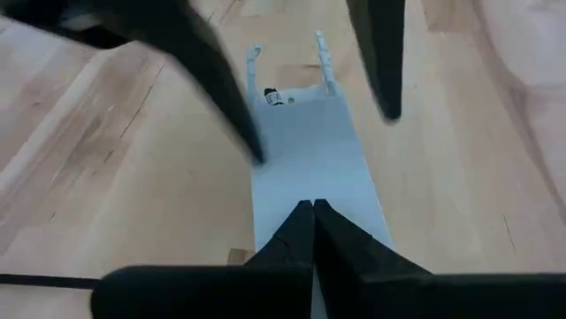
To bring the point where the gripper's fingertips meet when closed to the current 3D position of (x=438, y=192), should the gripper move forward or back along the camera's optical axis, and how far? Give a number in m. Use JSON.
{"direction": "forward", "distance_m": 0.036}

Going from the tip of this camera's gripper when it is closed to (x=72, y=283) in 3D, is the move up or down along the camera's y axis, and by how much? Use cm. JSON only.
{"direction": "down", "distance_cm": 4.0}

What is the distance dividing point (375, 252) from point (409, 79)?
0.504ft

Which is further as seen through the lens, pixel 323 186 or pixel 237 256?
pixel 237 256

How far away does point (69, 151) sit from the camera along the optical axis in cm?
18.0

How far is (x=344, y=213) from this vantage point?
99mm

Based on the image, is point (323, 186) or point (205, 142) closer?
point (323, 186)

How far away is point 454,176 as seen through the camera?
149 millimetres

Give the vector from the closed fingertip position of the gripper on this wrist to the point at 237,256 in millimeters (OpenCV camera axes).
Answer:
(-33, 27, 27)

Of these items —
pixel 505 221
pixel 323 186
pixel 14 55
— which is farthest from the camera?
pixel 14 55

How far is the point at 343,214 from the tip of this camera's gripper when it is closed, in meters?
0.014

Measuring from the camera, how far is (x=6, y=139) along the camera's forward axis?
0.610ft

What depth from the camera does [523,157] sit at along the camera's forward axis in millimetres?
151

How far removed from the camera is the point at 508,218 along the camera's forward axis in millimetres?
134

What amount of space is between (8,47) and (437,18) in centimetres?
34.3

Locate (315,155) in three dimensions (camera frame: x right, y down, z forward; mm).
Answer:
(12, -2, 111)

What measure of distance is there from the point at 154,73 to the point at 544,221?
0.809ft

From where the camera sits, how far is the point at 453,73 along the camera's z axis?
184 millimetres

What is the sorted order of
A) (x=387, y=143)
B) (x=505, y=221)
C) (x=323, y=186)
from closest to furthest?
(x=323, y=186) → (x=505, y=221) → (x=387, y=143)

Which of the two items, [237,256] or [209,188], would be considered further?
[209,188]

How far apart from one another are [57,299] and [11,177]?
0.089 m

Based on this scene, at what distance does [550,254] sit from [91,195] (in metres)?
0.231

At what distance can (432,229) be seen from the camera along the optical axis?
0.135 metres

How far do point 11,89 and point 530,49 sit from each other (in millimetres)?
366

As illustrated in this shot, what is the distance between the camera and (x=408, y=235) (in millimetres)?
135

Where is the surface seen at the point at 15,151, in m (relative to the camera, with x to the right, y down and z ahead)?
(-0.172, -0.006, 0.181)

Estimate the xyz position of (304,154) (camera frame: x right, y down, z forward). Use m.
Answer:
(0.008, -0.002, 0.112)
